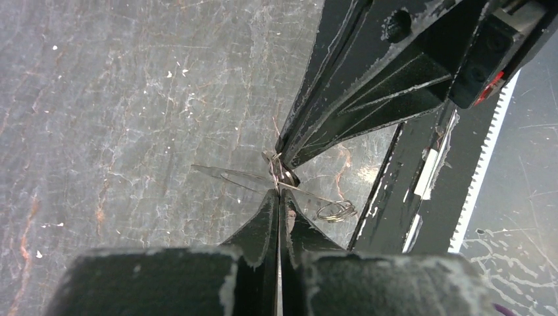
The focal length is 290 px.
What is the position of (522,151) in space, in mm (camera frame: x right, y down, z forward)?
(335, -11, 394)

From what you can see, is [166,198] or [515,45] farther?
[166,198]

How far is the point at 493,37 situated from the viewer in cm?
9.0

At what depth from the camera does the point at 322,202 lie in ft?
1.287

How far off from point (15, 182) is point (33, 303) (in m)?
0.174

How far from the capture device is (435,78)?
11.3cm

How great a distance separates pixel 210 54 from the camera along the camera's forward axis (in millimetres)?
446

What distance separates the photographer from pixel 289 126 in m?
0.127

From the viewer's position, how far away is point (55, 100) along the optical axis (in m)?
0.440

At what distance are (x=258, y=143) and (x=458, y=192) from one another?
28.4 cm

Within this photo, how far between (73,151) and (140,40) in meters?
0.202

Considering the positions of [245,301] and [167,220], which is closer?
[245,301]

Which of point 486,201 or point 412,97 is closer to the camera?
point 412,97

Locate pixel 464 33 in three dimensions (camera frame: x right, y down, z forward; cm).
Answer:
(5.9, -4.1, 9.2)

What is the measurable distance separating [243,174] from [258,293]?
14.11 inches

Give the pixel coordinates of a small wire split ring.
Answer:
(335,210)

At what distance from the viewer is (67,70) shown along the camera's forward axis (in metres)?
0.450

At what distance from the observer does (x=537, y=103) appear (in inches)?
16.06
